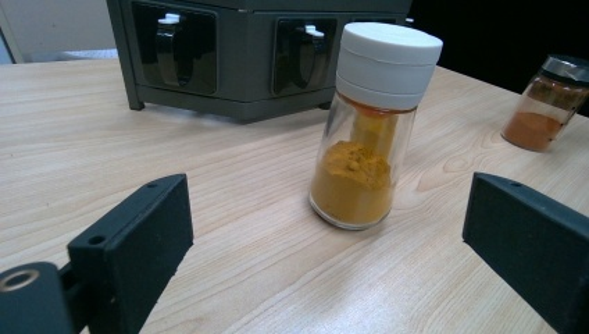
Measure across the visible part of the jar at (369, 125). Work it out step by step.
Physical size ~ 5.4 cm
Opposite edges: (330, 112), (409, 138)
Apparent size = sqrt((409 - 330)**2 + (138 - 112)**2) = 83 px
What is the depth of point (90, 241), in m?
0.061
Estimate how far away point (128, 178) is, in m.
0.248
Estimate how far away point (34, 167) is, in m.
0.245
